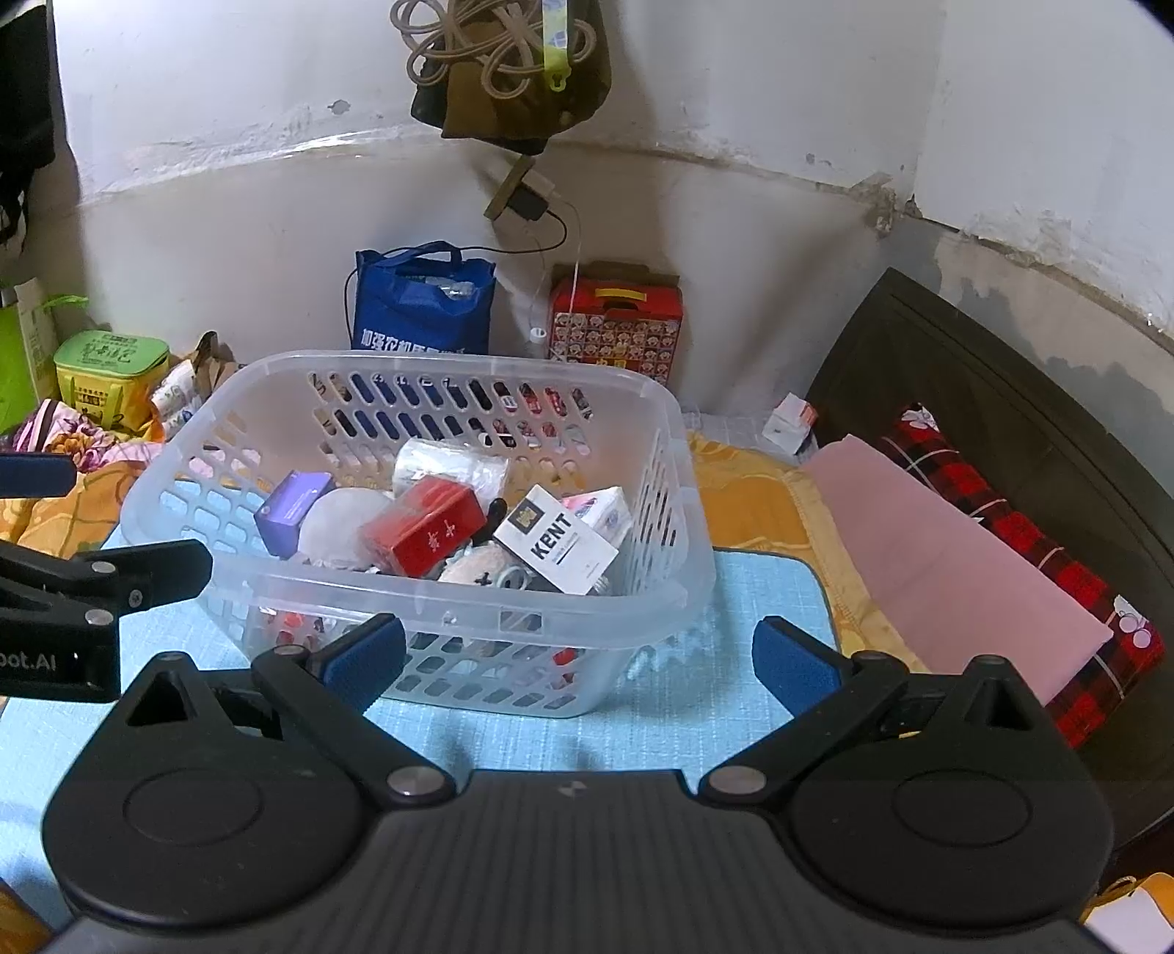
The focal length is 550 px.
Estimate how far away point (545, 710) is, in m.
0.271
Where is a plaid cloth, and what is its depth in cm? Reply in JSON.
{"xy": [1028, 529], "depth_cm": 60.5}
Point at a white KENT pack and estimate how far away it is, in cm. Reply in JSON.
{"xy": [555, 544], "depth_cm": 27.2}
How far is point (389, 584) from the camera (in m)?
0.186
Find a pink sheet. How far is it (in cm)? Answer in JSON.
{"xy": [947, 566], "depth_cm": 62.1}
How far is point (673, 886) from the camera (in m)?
0.041
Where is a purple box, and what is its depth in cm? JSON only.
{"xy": [290, 507], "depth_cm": 31.6}
